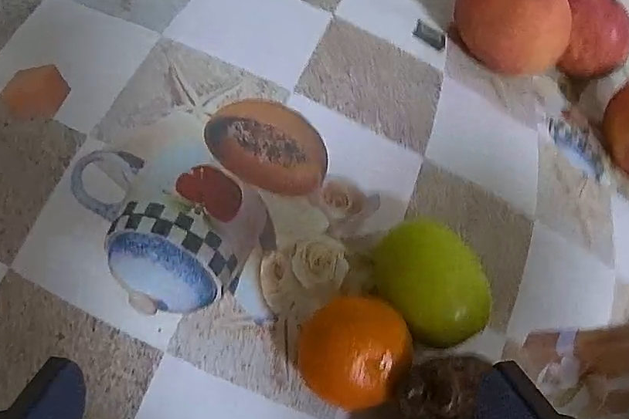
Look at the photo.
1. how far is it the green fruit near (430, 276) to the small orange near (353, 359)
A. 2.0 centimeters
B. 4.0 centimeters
B. 4.0 centimeters
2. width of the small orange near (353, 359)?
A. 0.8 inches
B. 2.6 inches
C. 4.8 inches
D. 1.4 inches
D. 1.4 inches
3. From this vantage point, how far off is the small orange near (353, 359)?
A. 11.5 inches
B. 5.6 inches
B. 5.6 inches
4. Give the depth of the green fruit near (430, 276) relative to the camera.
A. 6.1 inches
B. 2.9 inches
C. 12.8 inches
A. 6.1 inches
